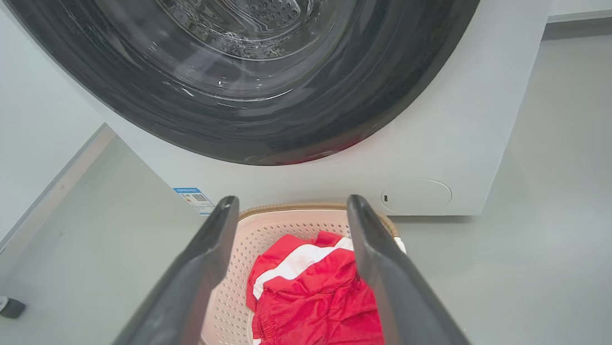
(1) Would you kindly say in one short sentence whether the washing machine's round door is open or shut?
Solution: The round door is shut.
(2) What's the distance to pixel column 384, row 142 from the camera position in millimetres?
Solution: 392 millimeters.
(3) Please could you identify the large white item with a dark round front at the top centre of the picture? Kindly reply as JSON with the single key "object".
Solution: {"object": "washing machine"}
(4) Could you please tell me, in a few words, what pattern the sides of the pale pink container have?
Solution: Rows of small holes
